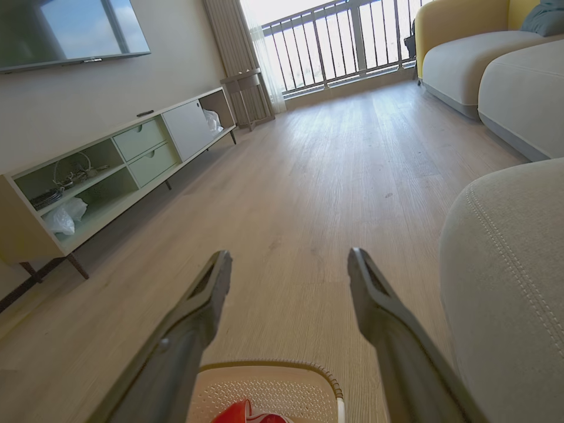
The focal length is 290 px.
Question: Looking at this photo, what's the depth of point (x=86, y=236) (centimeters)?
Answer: 123 cm

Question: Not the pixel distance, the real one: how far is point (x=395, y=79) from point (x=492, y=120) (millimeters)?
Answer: 2050 mm

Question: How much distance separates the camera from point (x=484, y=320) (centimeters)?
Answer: 32 cm

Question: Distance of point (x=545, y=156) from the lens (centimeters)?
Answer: 86 cm

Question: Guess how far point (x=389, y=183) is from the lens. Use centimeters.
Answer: 120 cm

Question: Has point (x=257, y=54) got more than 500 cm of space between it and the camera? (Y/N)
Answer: N

